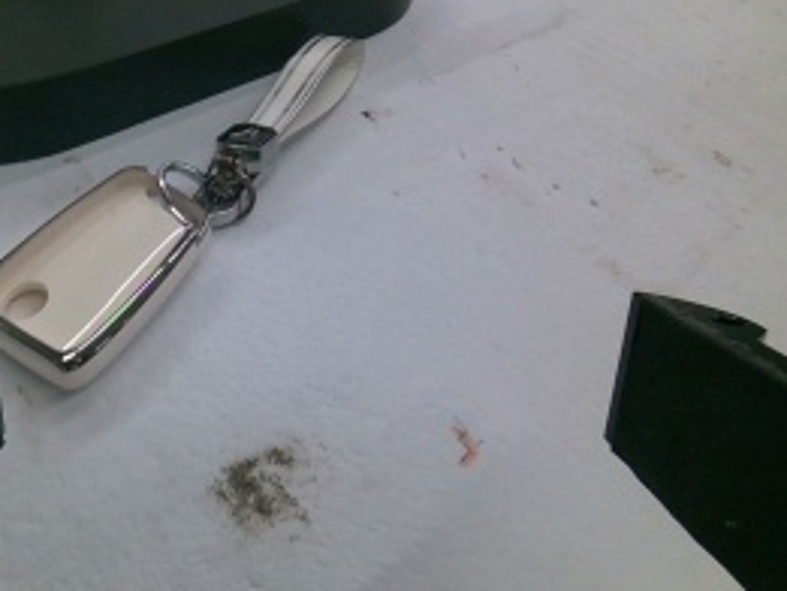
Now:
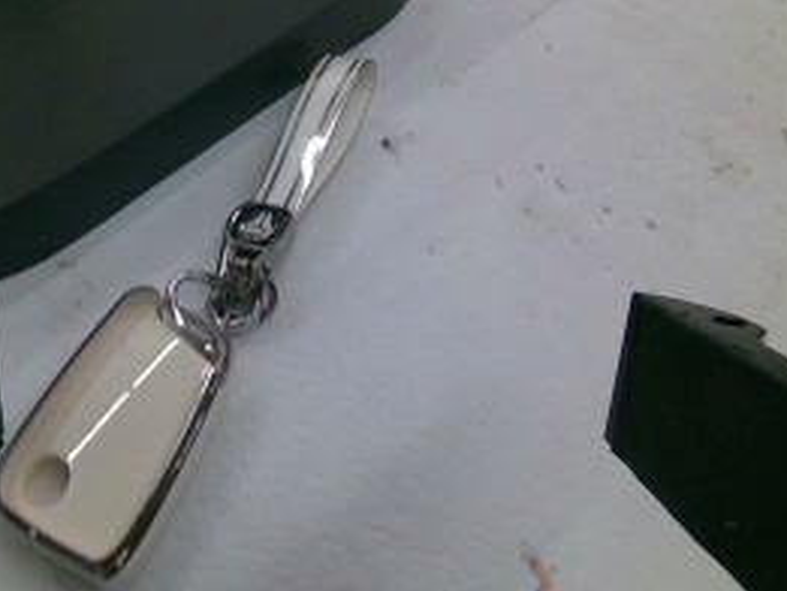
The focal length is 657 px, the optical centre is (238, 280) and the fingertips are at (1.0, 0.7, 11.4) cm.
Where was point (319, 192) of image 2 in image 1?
[303, 133]
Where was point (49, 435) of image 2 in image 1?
[35, 267]
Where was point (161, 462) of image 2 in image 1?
[130, 292]
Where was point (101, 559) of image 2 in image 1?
[65, 349]
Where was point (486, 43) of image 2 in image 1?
[464, 57]
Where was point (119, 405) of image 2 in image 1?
[98, 254]
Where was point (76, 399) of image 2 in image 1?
[63, 245]
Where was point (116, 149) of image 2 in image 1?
[129, 60]
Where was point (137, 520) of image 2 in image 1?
[102, 333]
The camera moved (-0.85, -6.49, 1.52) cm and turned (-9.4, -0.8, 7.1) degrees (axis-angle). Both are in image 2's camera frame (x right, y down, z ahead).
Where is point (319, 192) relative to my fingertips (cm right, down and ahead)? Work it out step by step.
In image 1: (303, 133)
Lens distortion: small
With the camera's turn undone = (303, 133) rotated by (9.4, 0.8, -7.1) degrees = (289, 6)
Shift in y = 6 - 192 = -186 px
Pixels from centre = 6 - 280 = -274 px
Depth = (focal length * move down - pixels from centre * move ahead) / shift = (657 * (-6.49) - (-274) * 1.52) / (-186) = (-4263.93 - (-416.48)) / (-186) = -3847.45 / (-186) = 20.7 cm
Right of the camera = (x - centre x) * depth / focal length = (319 - 238) * 20.7 / 657 = 2.6 cm
Down from the camera = (y - centre y) * depth / focal length = (192 - 280) * 20.7 / 657 = -2.8 cm
From the fingertips = (right, down, depth) - fingertips = (2.6, -2.8, 20.7) - (1.0, 0.7, 11.4) = (1.6, -3.5, 9.3) cm
Between the fingers? no
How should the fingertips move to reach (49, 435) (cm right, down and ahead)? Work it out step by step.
In image 1: (35, 267)
Lens distortion: small
With the camera's turn undone = (35, 267) rotated by (9.4, 0.8, -7.1) degrees = (36, 184)
Shift in y = 184 - 435 = -251 px
Pixels from centre = 184 - 280 = -96 px
Depth = (focal length * move down - pixels from centre * move ahead) / shift = (657 * (-6.49) - (-96) * 1.52) / (-251) = (-4263.93 - (-145.92)) / (-251) = -4118.01 / (-251) = 16.4 cm
Right of the camera = (x - centre x) * depth / focal length = (49 - 238) * 16.4 / 657 = -4.7 cm
Down from the camera = (y - centre y) * depth / focal length = (435 - 280) * 16.4 / 657 = 3.9 cm
From the fingertips = (right, down, depth) - fingertips = (-4.7, 3.9, 16.4) - (1.0, 0.7, 11.4) = (-5.7, 3.2, 5.0) cm
Between the fingers? no
